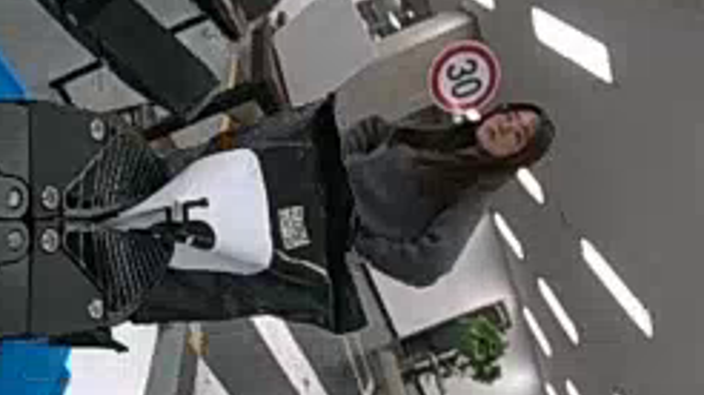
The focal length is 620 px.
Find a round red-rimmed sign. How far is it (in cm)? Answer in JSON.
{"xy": [465, 70], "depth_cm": 387.5}
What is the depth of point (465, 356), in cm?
857.0
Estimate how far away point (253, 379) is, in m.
3.451
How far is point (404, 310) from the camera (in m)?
8.813
